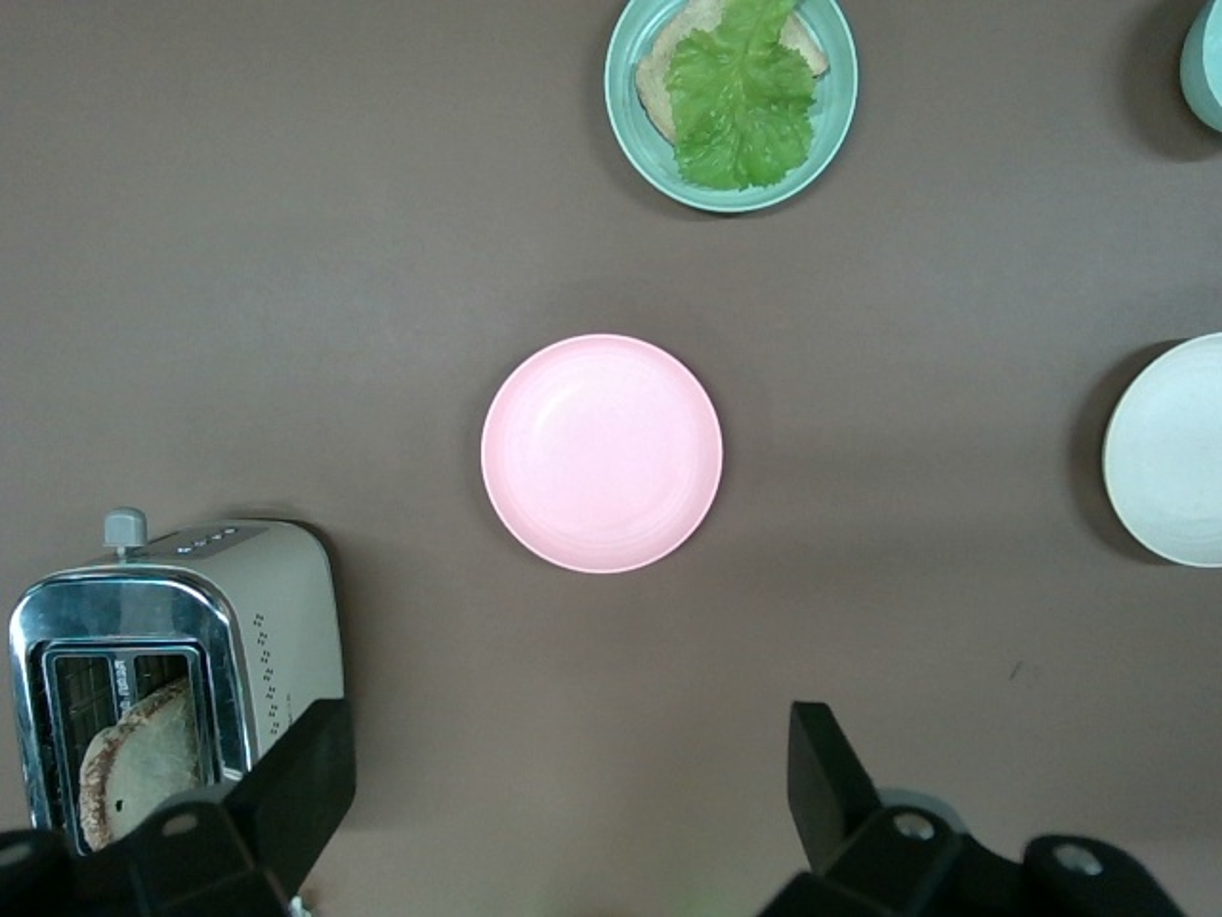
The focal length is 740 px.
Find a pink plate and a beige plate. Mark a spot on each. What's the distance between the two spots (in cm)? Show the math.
Pink plate: pixel (602, 453), depth ≈ 63.1 cm
Beige plate: pixel (1169, 449), depth ≈ 61.6 cm
Difference across the image ≈ 47.7 cm
Depth difference = 63.1 - 61.6 = 1.5 cm
Distance = √(difference across the image² + depth difference²) = √(47.7² + 1.5²) = 47.7 cm
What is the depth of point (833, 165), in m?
0.606
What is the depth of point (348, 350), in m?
0.623
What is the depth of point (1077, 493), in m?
0.638
